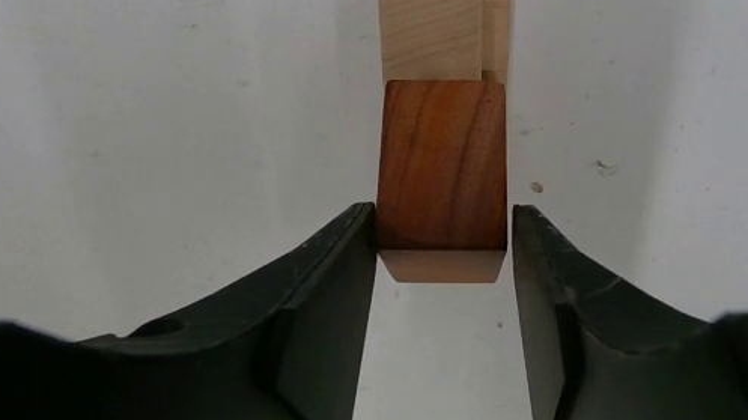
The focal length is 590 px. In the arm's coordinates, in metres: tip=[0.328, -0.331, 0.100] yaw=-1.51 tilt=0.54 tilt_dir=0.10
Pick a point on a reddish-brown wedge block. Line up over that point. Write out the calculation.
Reddish-brown wedge block: at (440, 219)
Spot straight below the gripper: (440, 217)
Error right in the picture ≈ 0.000 m
Error up in the picture ≈ 0.005 m
Picture right, in the arm's axes = (cos(yaw), sin(yaw)) = (cos(-1.51), sin(-1.51)) = (0.061, -0.998)
Picture up, in the arm's axes = (-sin(yaw), cos(yaw)) = (0.998, 0.061)
Move = error right * picture right + error up * picture up = 0.000 * (0.061, -0.998) + 0.005 * (0.998, 0.061) = (0.005, 0.000) m
Target = tip + move = (0.328, -0.331) + (0.005, 0.000) = (0.333, -0.331) m
Distance to move = sqrt(0.005^2 + 0.000^2) = 0.005 m
Lined up already (within 0.02 m)? 0.005 < 0.02, so yes
